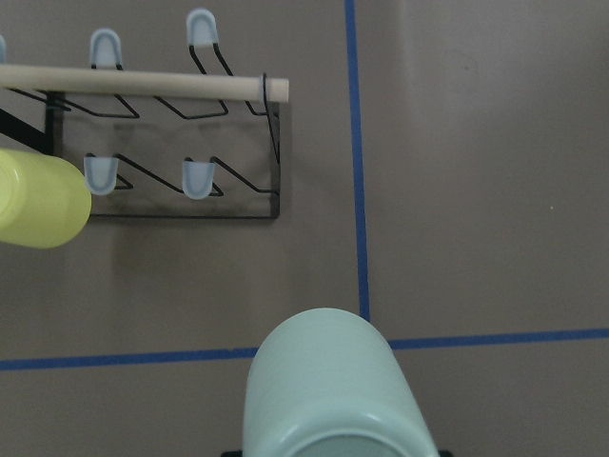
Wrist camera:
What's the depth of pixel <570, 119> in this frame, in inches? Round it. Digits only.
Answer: 18
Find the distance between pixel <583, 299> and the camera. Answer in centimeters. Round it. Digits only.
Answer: 45
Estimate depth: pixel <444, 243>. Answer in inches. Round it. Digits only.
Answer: 18
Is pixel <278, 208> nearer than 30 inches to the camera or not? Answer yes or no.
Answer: yes
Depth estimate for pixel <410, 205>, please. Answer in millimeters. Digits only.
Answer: 451
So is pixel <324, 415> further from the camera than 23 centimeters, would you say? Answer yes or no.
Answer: no
